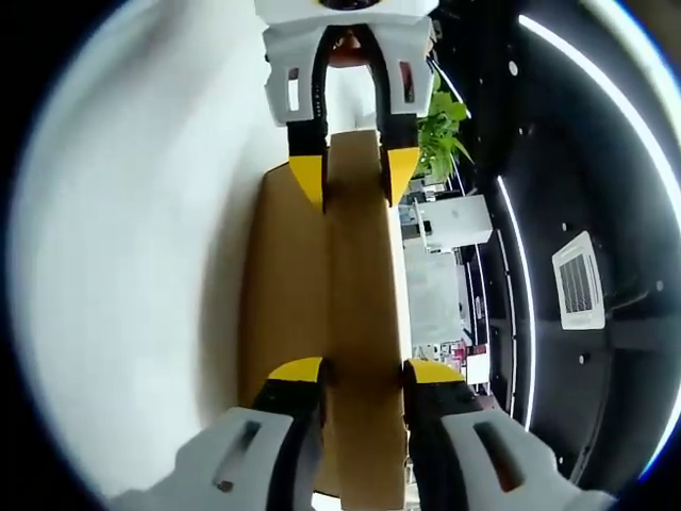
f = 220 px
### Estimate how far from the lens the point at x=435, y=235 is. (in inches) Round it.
about 170 in

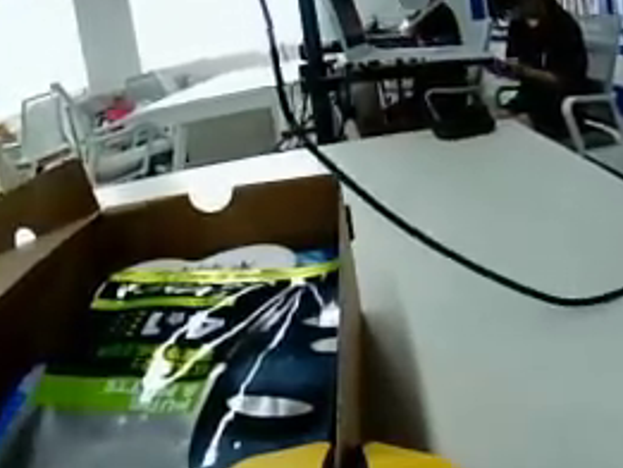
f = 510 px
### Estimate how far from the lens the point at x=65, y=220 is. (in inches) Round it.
about 12 in

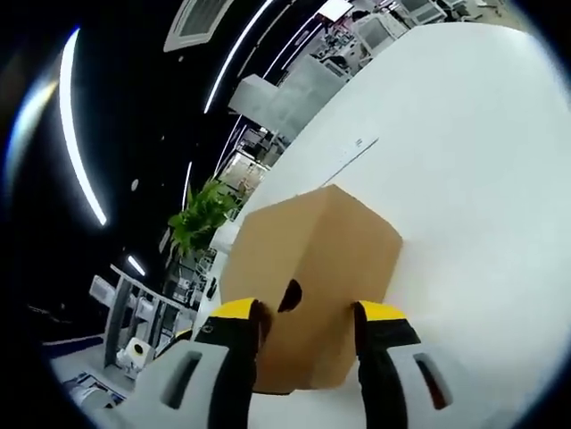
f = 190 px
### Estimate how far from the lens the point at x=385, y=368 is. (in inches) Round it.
about 2 in

